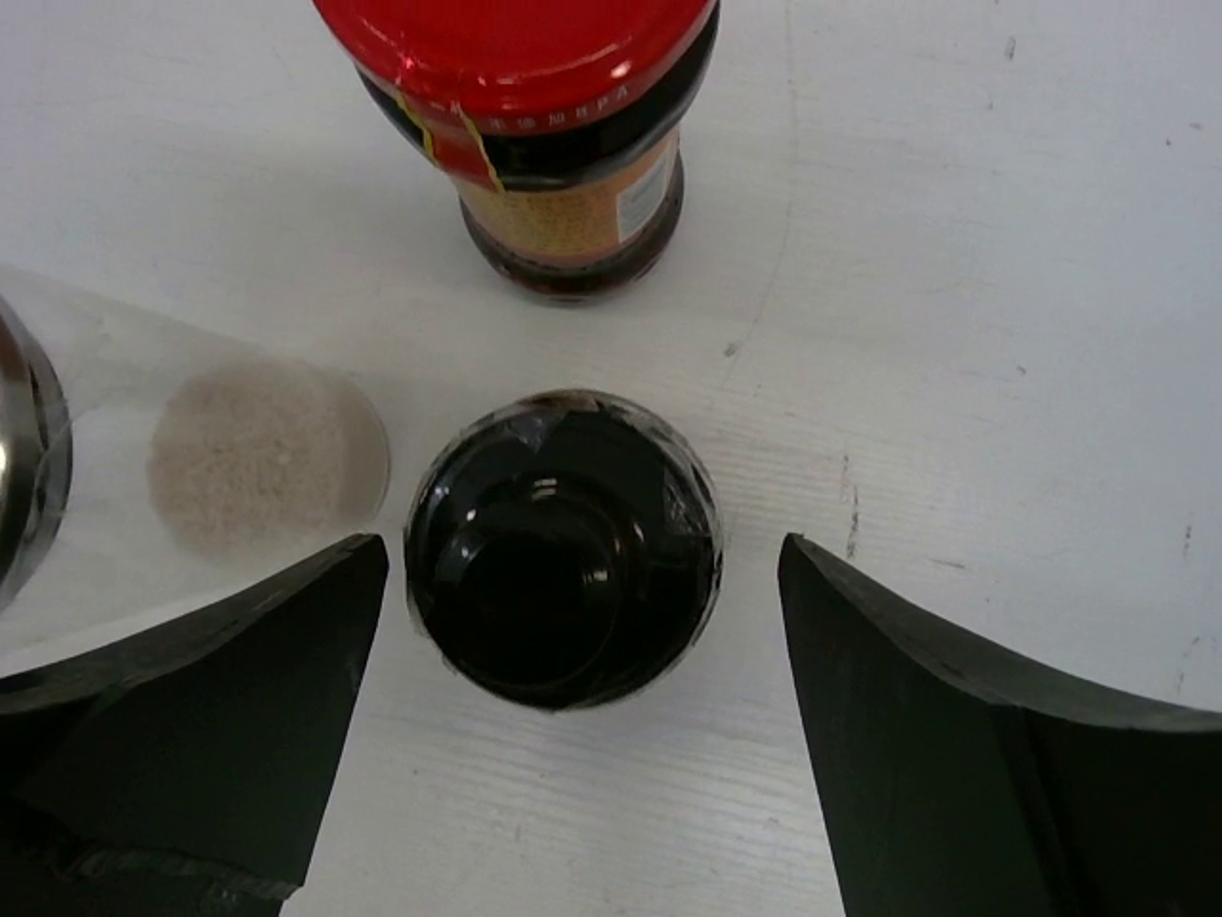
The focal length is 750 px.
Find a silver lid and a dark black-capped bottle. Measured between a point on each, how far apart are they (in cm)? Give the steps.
Silver lid: pixel (35, 428), depth ≈ 9.7 cm
Dark black-capped bottle: pixel (562, 553), depth ≈ 11.4 cm
Difference across the image ≈ 7.0 cm
Depth difference = 11.4 - 9.7 = 1.7 cm
Straight-line distance = √(difference across the image² + depth difference²) = √(7.0² + 1.7²) = 7.2 cm
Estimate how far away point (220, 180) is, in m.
0.24
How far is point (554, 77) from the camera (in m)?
0.10
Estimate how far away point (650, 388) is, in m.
0.24
